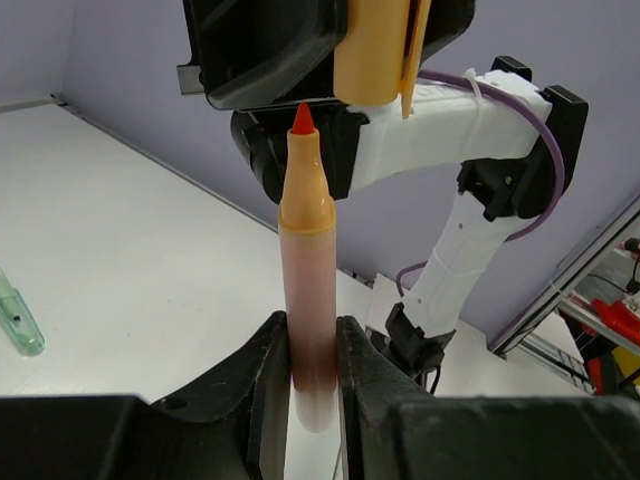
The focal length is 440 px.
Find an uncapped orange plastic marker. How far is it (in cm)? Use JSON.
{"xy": [306, 246], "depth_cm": 10.7}
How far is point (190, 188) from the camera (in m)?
0.816
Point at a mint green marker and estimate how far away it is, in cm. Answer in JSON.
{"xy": [10, 313], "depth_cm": 44.4}
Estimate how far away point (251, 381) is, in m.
0.088
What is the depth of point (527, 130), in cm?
35.7
